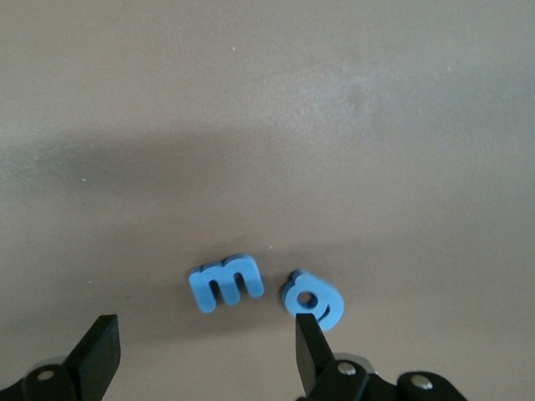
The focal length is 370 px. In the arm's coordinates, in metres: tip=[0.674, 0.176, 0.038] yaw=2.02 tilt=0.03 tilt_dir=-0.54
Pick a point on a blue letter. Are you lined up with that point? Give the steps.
Blue letter: pixel (242, 264)
Going straight down, the gripper lands at: (212, 292)
Offset right in the image ≈ 0.016 m
Offset up in the image ≈ 0.015 m
Image right, in the arm's axes = (cos(yaw), sin(yaw)) = (cos(2.02), sin(2.02)) = (-0.434, 0.901)
Image up, in the arm's axes = (-sin(yaw), cos(yaw)) = (-0.901, -0.434)
Move = offset right · image right + offset up · image up = 0.016 · (-0.434, 0.901) + 0.015 · (-0.901, -0.434) = (-0.020, 0.008) m
Target = tip + move = (0.674, 0.176) + (-0.020, 0.008) = (0.654, 0.184) m
Distance to move = √((-0.020)² + 0.008²) = 0.022 m
Lined up (within 0.02 m)? 0.022 ≥ 0.02, so no
